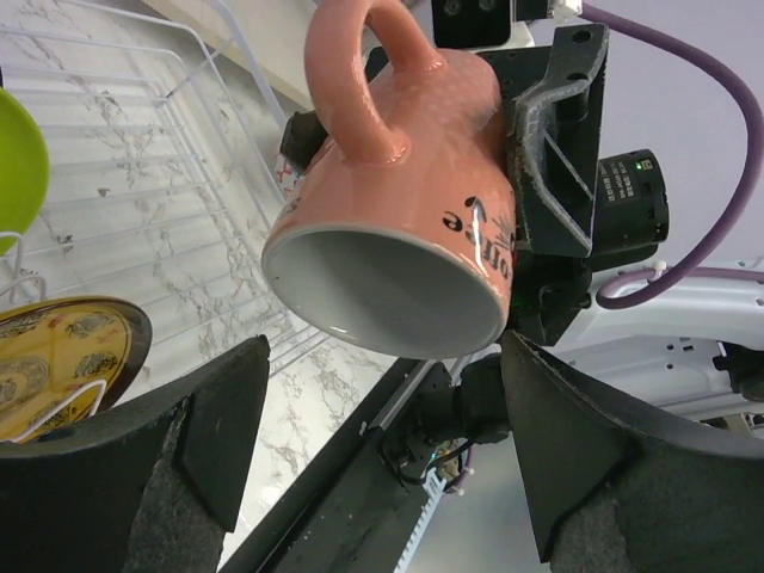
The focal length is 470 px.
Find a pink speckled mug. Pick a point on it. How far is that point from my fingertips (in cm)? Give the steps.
Where the fingertips would meet: at (383, 347), depth: about 14.9 cm
Pink speckled mug: at (388, 250), depth: about 14.4 cm
Ahead = object depth - fingertip depth = 14.4 - 14.9 = -0.5 cm
Right of the fingertips: about 0.2 cm
Down from the fingertips: about -3.0 cm
Total distance = sqrt(ahead^2 + right^2 + down^2) = sqrt((-0.5)^2 + 0.2^2 + (-3.0)^2) = 3.0 cm
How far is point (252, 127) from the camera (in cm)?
55.4
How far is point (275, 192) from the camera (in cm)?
54.5
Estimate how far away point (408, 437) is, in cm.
55.5
